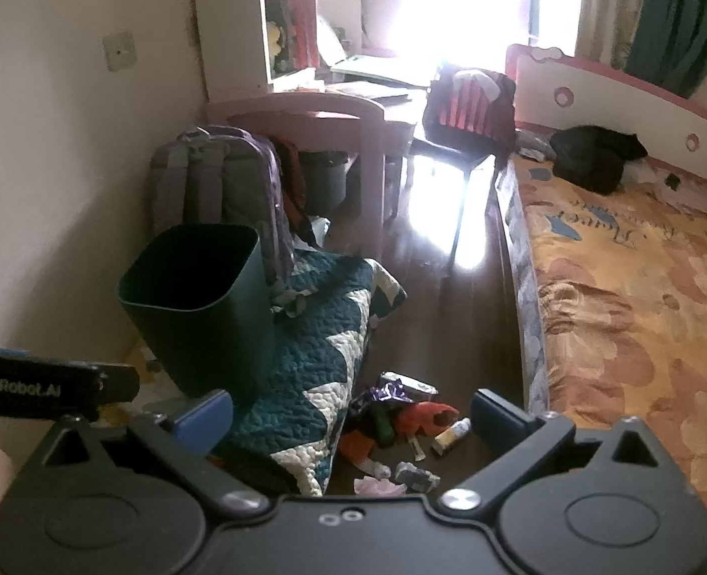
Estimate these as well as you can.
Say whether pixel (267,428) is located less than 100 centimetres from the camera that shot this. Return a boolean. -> true
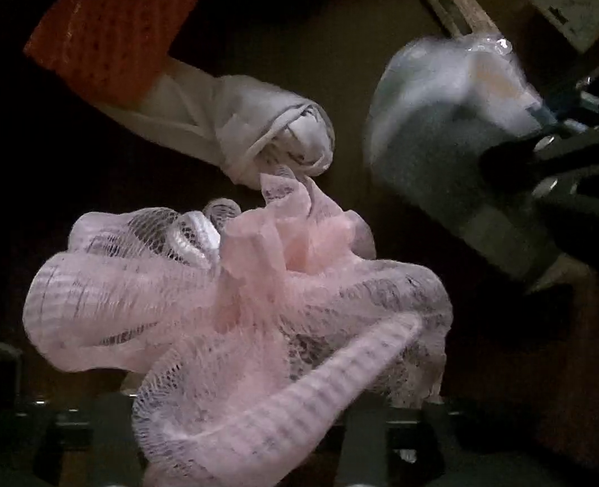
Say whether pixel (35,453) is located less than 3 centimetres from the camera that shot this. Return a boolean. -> false
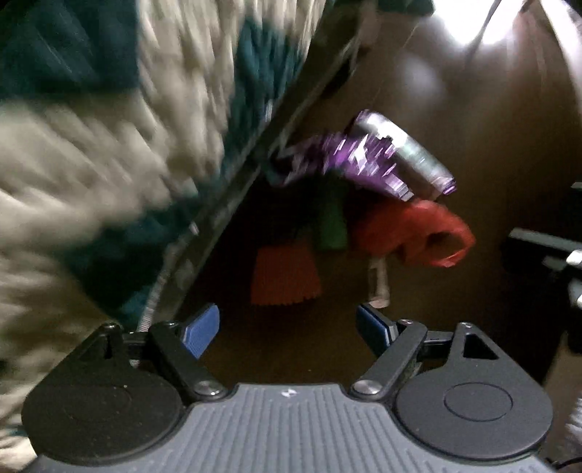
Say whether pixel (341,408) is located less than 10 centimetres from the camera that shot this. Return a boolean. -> true
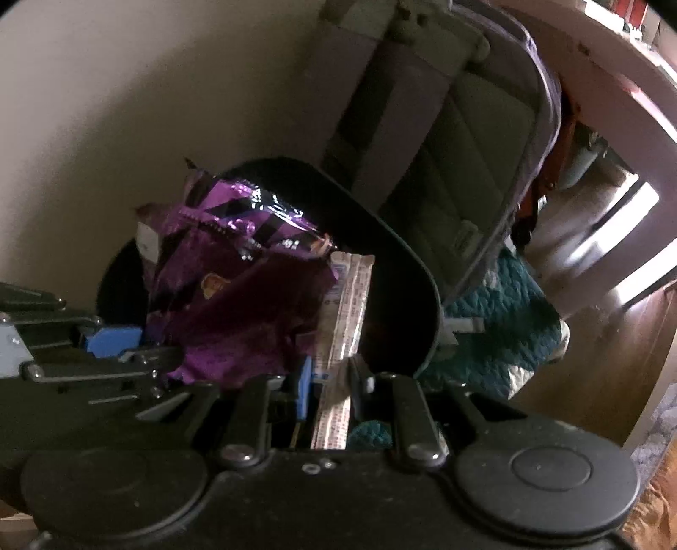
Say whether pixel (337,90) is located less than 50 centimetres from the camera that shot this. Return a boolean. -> true
